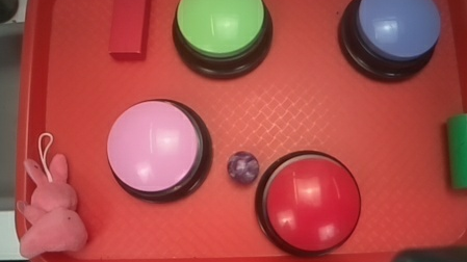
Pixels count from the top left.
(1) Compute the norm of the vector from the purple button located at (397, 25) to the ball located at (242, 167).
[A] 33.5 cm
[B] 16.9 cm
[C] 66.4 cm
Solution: [B]
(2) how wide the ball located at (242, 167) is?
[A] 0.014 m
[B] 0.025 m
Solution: [B]
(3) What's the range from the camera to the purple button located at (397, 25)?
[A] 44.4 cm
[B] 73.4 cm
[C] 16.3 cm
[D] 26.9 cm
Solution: [D]
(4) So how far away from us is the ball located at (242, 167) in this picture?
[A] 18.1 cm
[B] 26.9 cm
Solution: [B]
